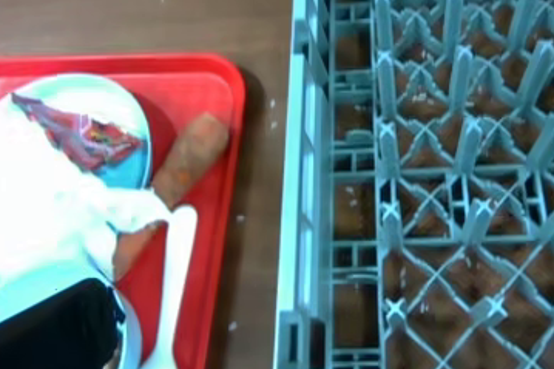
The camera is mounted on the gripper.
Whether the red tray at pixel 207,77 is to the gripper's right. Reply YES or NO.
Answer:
NO
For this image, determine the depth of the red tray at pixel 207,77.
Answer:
45.1 cm
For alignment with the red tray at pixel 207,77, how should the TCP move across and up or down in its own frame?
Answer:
left 12.9 cm, down 8.0 cm
